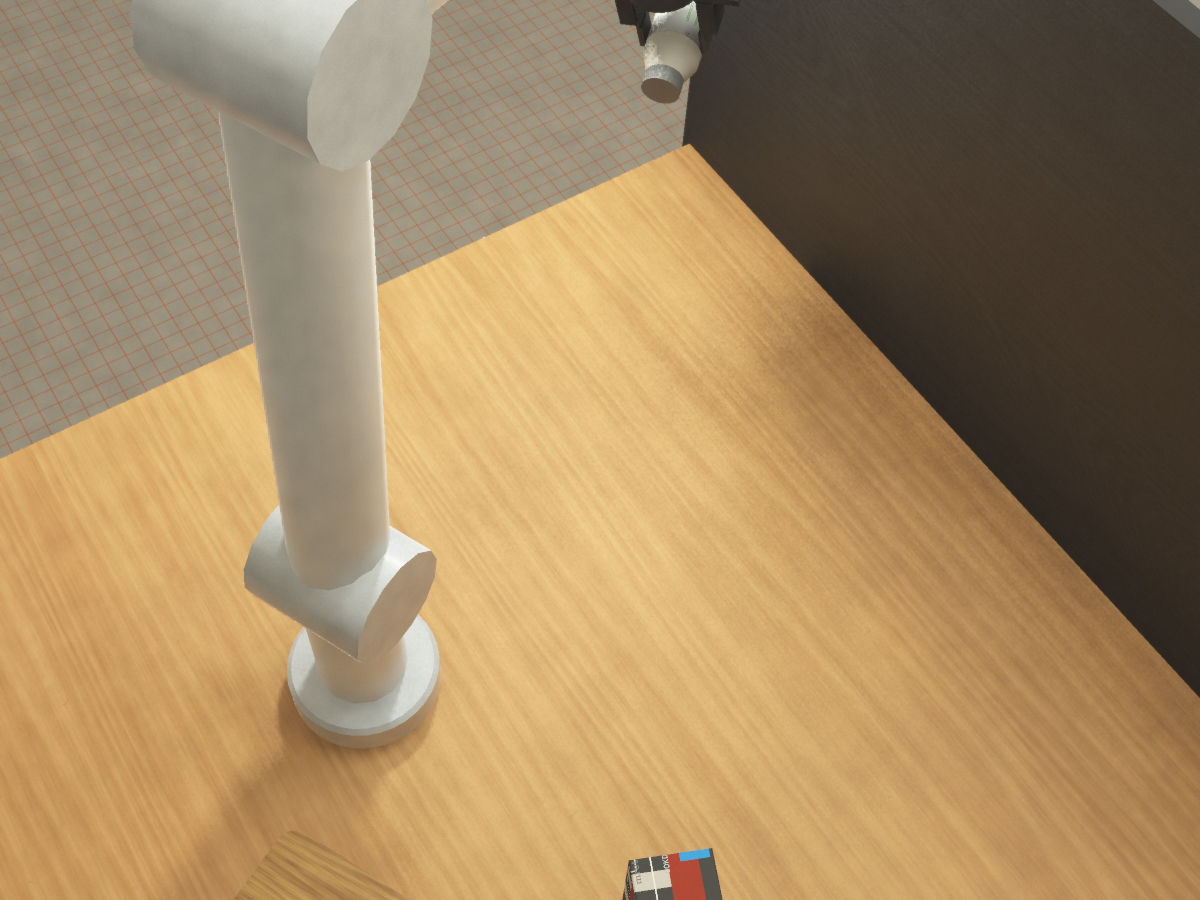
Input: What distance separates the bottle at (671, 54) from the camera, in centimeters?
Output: The bottle at (671, 54) sits about 109 cm away.
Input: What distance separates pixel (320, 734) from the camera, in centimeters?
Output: Pixel (320, 734) sits about 116 cm away.
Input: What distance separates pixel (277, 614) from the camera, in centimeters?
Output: Pixel (277, 614) sits about 123 cm away.
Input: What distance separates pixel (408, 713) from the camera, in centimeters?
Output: Pixel (408, 713) sits about 115 cm away.
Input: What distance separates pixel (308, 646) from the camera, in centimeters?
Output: Pixel (308, 646) sits about 118 cm away.
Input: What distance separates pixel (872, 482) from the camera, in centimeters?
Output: Pixel (872, 482) sits about 132 cm away.
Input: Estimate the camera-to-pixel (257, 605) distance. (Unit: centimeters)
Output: About 124 cm from the camera.
